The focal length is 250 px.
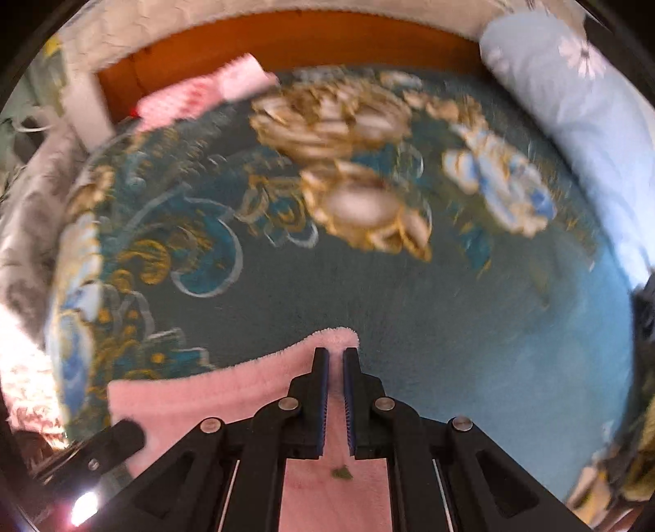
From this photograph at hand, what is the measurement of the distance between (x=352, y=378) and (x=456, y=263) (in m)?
0.191

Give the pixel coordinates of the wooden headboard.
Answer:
(287, 41)

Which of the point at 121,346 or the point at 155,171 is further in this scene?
the point at 155,171

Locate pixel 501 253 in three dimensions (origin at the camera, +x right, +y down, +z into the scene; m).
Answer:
(0.199, -0.041, 0.246)

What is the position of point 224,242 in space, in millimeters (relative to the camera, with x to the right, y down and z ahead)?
(-102, -44, 222)

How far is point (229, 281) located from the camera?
20.5 cm

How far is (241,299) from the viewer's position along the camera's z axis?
0.198 metres

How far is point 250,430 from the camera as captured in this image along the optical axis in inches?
2.55

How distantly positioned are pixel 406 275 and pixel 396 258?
0.020m

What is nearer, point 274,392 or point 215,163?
point 274,392

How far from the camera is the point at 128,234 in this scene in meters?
0.209

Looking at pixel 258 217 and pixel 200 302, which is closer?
pixel 200 302

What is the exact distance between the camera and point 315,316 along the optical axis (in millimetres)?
198

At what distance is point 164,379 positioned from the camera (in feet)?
0.510

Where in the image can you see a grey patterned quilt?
[28,229]

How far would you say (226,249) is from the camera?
21.9cm

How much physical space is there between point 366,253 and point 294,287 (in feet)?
0.240

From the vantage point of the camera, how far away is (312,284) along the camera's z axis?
0.694 ft

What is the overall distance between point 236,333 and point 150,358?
81 millimetres
